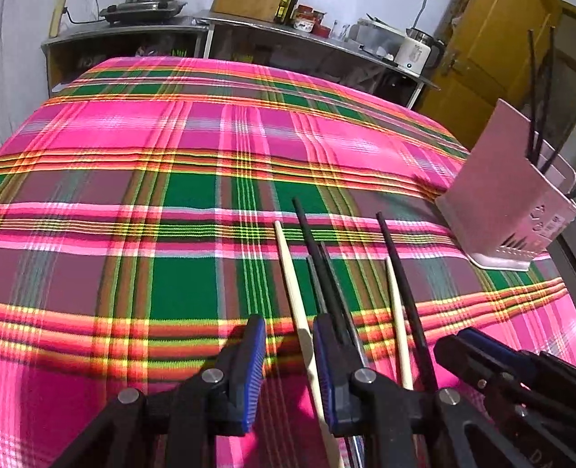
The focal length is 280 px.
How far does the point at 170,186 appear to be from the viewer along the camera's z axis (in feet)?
0.593

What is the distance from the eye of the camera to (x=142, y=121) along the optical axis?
0.227 meters

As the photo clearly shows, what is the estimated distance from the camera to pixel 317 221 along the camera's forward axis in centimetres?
19.5

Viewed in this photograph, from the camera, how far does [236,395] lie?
70mm

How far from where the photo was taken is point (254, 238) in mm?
170

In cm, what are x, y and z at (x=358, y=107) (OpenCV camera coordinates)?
(11.8, -21.6, 42.8)

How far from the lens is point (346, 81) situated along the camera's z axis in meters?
1.412

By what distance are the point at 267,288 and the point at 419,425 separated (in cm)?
10.5

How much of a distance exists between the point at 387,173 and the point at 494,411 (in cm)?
24.3

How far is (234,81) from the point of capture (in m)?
0.358

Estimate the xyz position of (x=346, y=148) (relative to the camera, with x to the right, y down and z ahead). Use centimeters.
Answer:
(6.2, -9.3, 28.6)

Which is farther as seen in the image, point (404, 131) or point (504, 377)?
point (404, 131)

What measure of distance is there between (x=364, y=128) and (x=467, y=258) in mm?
216

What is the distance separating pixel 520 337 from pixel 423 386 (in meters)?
0.143

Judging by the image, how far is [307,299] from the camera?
0.152m

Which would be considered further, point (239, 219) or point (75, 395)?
point (239, 219)

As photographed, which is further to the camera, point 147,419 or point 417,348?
point 417,348
